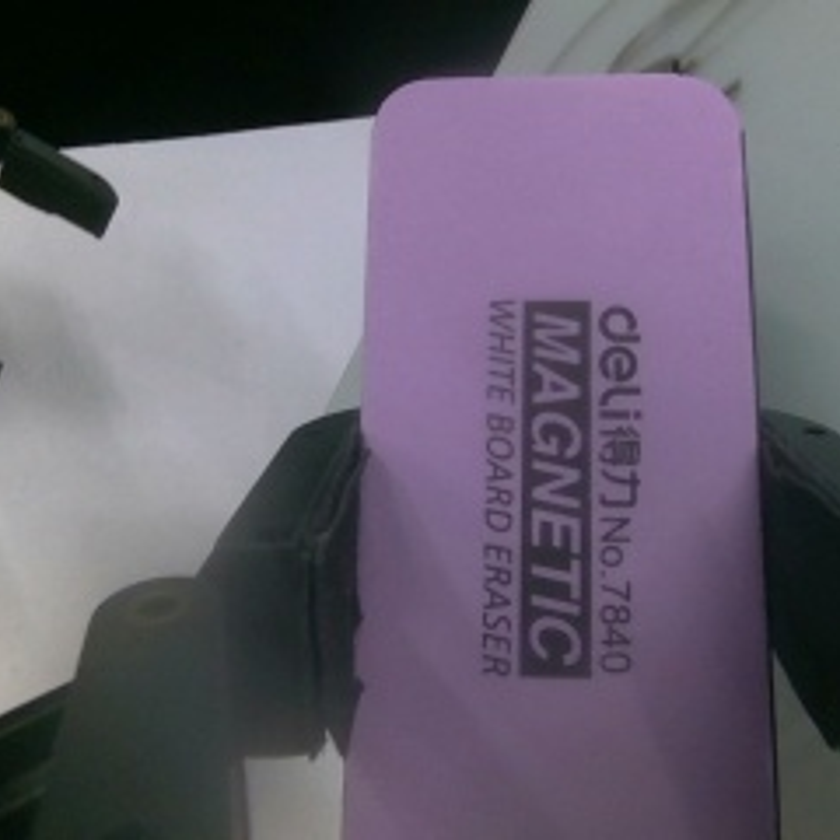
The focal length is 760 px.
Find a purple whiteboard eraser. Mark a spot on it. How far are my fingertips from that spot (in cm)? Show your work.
Where the fingertips would meet: pixel (545, 463), depth: about 11.2 cm
Purple whiteboard eraser: pixel (561, 722), depth: about 7.7 cm
Ahead = object depth - fingertip depth = 7.7 - 11.2 = -3.5 cm
Right of the fingertips: about -0.1 cm
Down from the fingertips: about 2.4 cm
Distance = sqrt(ahead^2 + right^2 + down^2) = sqrt((-3.5)^2 + (-0.1)^2 + 2.4^2) = 4.2 cm
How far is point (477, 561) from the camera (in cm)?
7.9
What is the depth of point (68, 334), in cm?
33.5
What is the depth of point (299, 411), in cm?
32.5
